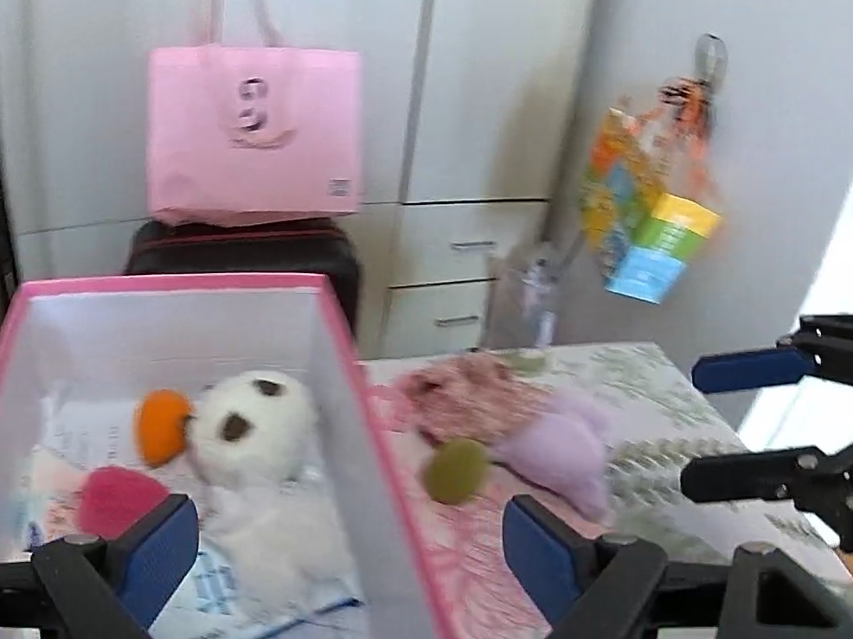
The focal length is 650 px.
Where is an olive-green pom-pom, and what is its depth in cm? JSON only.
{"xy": [456, 472], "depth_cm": 41.3}
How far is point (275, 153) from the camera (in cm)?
91.4
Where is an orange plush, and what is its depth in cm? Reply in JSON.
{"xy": [157, 425], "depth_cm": 40.5}
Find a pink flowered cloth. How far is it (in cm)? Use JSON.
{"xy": [453, 388], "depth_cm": 46.4}
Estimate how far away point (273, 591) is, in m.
0.312
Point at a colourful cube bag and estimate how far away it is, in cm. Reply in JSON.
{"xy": [649, 215], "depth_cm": 85.0}
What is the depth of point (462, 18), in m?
0.997
